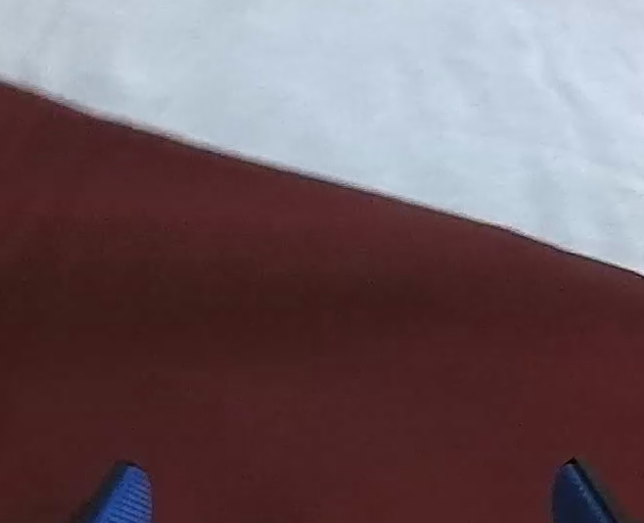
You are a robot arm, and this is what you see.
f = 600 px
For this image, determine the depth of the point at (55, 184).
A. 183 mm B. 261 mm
A.
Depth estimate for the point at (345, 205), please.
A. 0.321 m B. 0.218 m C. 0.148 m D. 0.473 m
B.
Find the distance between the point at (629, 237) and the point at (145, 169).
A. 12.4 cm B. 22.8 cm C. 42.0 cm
B.
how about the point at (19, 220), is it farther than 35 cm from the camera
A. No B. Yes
A.
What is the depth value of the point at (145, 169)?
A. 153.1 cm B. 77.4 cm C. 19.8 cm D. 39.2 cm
C.
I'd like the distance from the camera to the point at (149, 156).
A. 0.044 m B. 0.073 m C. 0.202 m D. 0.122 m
C.
